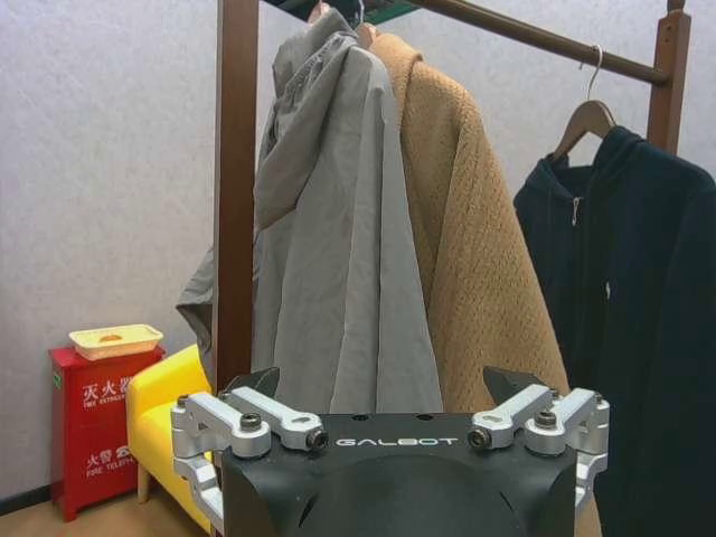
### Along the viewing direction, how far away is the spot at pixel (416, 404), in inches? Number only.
10.5

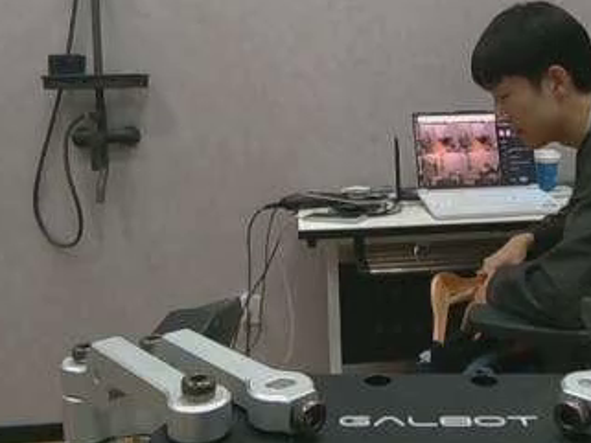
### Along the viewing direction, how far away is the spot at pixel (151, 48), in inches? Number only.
85.7

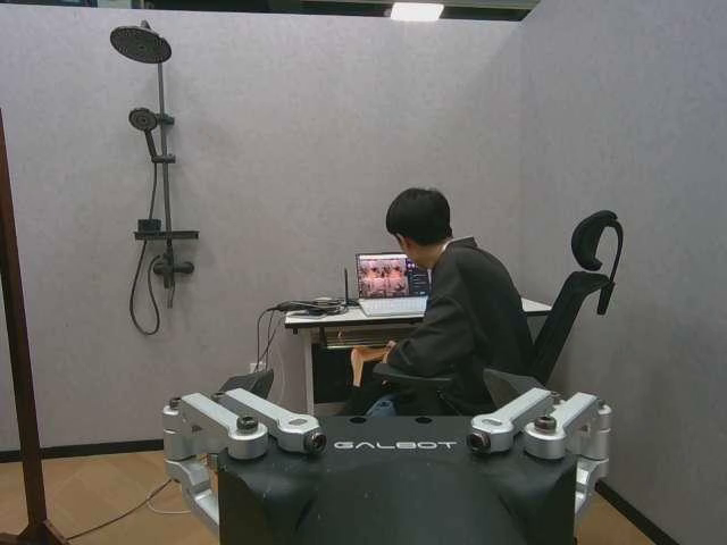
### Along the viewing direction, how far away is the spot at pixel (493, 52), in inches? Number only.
91.3

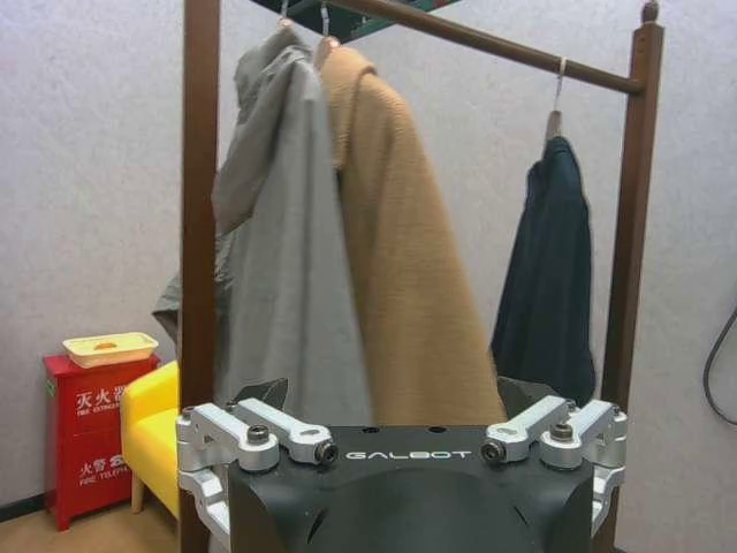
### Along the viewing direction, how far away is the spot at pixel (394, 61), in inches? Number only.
89.9

